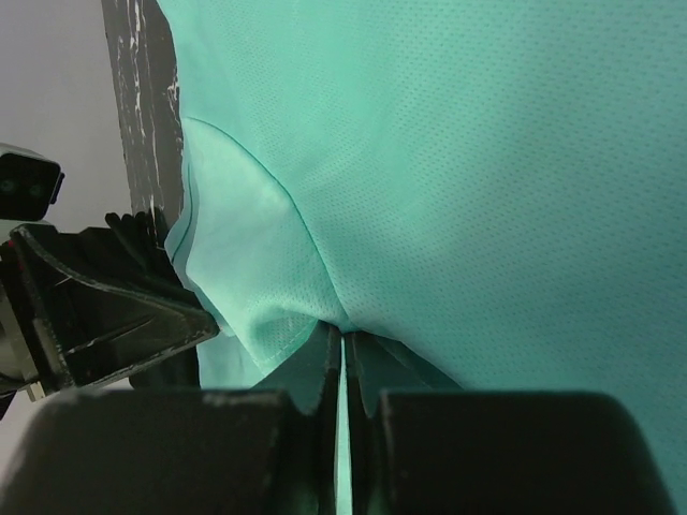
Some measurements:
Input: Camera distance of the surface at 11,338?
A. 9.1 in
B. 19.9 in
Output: A. 9.1 in
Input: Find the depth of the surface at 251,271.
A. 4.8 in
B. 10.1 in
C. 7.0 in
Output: C. 7.0 in
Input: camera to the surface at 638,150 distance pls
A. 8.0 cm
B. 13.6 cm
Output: A. 8.0 cm
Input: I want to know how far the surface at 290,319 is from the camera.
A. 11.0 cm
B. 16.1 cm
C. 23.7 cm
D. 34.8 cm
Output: B. 16.1 cm
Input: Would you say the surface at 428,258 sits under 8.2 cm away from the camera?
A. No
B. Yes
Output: A. No
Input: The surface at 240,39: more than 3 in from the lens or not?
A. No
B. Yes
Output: B. Yes
